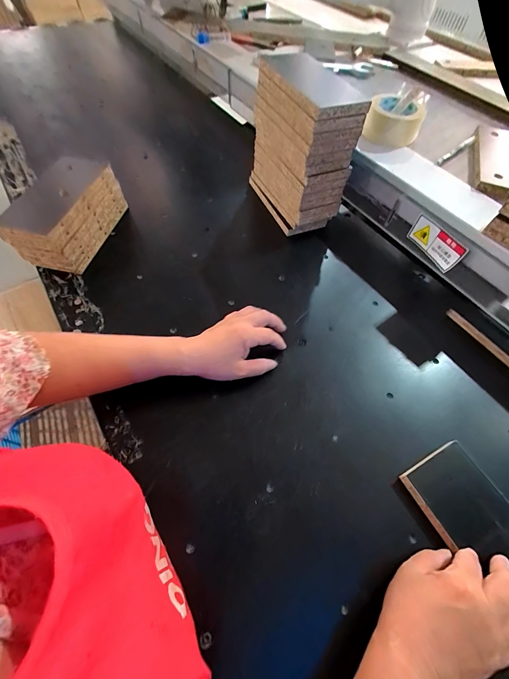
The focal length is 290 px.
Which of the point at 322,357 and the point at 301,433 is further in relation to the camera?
the point at 322,357

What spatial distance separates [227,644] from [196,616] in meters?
0.037

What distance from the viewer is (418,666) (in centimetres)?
22.9

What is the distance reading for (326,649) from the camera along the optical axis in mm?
274

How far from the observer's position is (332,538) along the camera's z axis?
0.318 m

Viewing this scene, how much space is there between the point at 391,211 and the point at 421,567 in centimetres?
54.9

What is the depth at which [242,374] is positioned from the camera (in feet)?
1.258

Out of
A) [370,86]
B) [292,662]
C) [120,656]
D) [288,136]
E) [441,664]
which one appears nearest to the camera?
[120,656]

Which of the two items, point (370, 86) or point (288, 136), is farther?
point (370, 86)

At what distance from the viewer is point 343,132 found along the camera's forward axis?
0.459 meters

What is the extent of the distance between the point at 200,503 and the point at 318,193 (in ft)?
1.709

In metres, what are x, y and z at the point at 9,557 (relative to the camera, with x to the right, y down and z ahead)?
(-0.132, 0.118, 0.156)

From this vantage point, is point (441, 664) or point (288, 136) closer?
point (441, 664)

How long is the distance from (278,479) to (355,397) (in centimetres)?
16.1

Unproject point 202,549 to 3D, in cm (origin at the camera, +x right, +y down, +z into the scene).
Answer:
(-5.5, 22.4, 31.0)

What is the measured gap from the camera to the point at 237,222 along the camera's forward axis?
589 millimetres

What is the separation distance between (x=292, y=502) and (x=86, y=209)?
1.737 ft

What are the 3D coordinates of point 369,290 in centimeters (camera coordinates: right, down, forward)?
(20.7, -8.8, 52.1)

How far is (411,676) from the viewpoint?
0.225 m

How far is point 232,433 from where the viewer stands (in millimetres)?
375

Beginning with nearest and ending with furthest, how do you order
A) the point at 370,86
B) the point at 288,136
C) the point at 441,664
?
the point at 441,664 → the point at 288,136 → the point at 370,86

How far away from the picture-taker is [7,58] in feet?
2.978

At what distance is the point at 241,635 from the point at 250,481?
0.442ft
